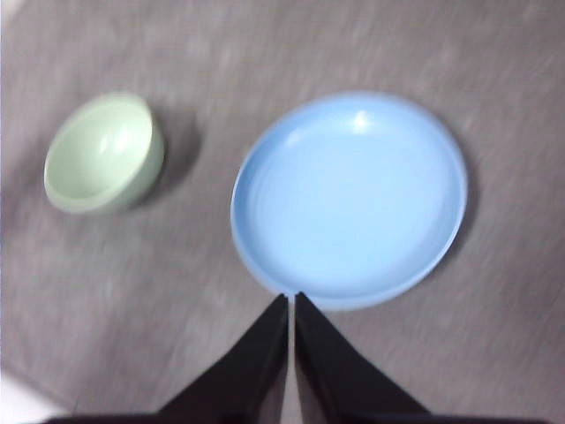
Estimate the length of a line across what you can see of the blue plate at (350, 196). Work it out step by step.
Physical size: about 20.0 cm
Edge pixels: (243, 163), (455, 235)
Apparent size = sqrt((455 - 243)^2 + (235 - 163)^2) = 224 px
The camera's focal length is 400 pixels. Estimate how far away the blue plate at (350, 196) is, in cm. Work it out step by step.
Depth = focal length * physical size / apparent size = 400 * 20.0 / 224 = 35.7 cm
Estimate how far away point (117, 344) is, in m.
0.382
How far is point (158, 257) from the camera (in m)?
0.405
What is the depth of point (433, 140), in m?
0.341
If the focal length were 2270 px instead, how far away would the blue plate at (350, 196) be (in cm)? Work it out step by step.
Depth = focal length * physical size / apparent size = 2270 * 20.0 / 224 = 202.7 cm
